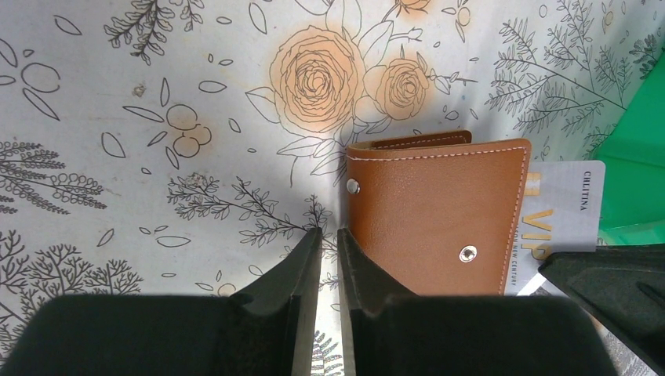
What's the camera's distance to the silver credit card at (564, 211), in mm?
I'd say 150 millimeters.
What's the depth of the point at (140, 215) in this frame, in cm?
It's 11.5 centimeters away.
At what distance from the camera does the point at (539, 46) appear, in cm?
I'd estimate 17.8 centimeters.
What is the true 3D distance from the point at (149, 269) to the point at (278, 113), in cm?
Somewhere around 7.4 centimeters.
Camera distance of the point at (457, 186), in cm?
13.8 centimeters or so.
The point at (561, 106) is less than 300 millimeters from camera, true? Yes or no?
yes
